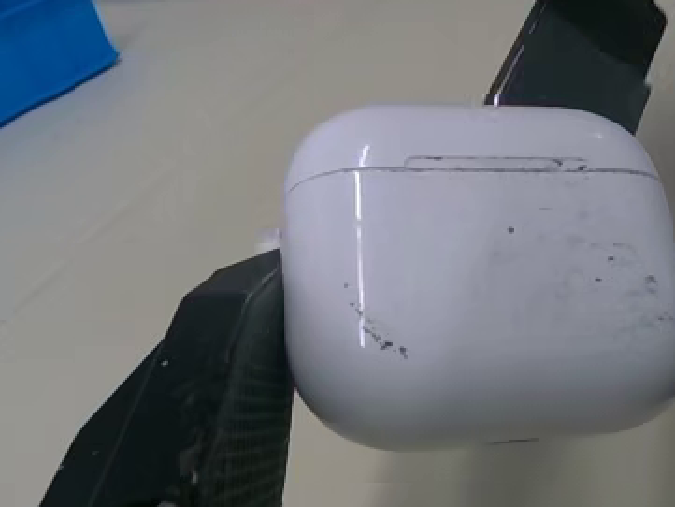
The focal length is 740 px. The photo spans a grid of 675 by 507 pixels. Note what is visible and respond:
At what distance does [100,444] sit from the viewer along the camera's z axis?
0.220 feet

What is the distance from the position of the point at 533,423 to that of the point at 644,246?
0.025 m

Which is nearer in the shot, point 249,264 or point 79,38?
point 249,264

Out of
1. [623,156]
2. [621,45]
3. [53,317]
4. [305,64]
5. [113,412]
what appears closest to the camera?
[113,412]

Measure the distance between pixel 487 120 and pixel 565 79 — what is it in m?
0.044

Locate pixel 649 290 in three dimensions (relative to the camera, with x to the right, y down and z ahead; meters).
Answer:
(0.036, 0.004, 0.082)

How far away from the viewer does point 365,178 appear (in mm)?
89

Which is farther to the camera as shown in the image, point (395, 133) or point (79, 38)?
point (79, 38)

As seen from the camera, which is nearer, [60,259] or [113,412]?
[113,412]

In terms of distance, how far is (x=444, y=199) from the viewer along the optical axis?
0.087m

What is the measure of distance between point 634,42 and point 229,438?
109 millimetres

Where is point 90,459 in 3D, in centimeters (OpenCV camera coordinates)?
(-2.1, 1.7, 6.7)

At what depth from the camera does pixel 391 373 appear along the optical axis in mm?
79

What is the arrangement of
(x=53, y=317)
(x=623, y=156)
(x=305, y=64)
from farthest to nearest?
(x=305, y=64) > (x=53, y=317) > (x=623, y=156)

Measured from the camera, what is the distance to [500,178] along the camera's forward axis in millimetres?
89

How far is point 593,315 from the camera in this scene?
81 mm

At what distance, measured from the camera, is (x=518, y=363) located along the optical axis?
0.259 ft

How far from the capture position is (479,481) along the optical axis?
0.567ft

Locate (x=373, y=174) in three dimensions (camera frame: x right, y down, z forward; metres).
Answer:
(0.004, -0.010, 0.089)

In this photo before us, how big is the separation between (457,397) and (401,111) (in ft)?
0.127

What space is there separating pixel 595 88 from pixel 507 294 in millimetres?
68

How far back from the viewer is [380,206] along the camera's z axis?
0.285 ft

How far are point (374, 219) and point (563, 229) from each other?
0.023 meters
